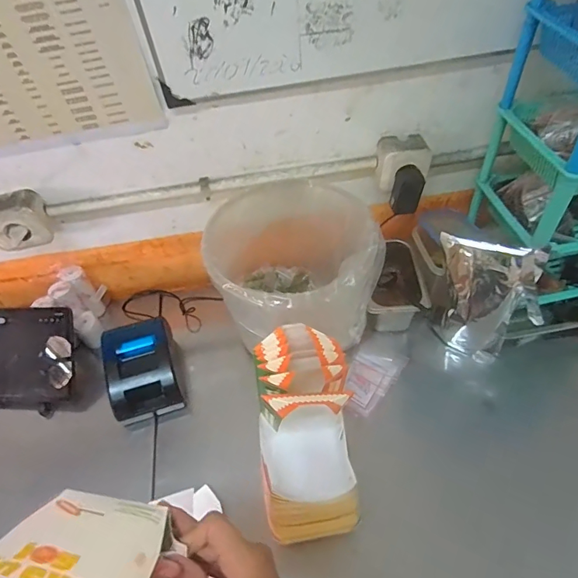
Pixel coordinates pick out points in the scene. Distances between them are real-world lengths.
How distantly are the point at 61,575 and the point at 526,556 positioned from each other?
3.429ft

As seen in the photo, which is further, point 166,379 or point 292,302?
point 166,379

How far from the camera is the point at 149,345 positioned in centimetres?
75.1

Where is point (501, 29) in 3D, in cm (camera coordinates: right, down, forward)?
(28.4, -34.7, 58.4)

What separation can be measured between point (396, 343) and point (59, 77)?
662 millimetres

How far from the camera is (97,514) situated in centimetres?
34.4

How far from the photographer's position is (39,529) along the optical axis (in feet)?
1.039

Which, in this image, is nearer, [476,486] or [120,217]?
[120,217]

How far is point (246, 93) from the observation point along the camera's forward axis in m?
0.628

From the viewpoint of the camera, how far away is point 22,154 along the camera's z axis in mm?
651

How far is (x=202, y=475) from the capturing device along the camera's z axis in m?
0.866

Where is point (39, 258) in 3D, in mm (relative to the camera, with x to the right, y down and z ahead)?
(-461, -56, 808)

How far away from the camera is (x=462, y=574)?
1048 millimetres

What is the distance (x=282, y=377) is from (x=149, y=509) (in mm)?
189

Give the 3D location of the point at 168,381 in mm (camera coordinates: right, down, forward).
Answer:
(-201, 154, 728)

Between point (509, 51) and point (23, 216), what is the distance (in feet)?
2.489

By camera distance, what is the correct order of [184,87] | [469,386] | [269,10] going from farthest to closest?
1. [469,386]
2. [184,87]
3. [269,10]

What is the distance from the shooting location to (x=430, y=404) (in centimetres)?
125.1

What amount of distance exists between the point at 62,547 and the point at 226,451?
0.582 meters

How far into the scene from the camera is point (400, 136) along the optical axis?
72.6 centimetres

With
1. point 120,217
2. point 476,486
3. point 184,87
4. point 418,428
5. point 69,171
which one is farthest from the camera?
point 418,428

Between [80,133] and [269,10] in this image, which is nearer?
[269,10]

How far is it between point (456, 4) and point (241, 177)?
1.270 feet
